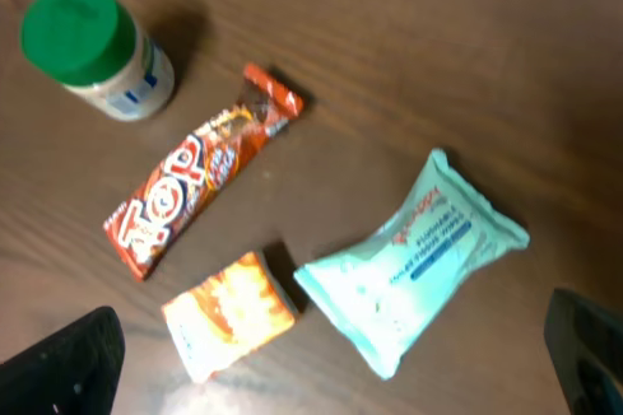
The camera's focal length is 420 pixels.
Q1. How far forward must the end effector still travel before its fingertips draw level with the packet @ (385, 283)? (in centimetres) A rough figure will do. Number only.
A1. 13

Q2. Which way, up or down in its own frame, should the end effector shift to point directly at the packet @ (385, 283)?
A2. down

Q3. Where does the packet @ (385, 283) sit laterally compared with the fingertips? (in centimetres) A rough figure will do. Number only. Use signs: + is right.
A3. 3

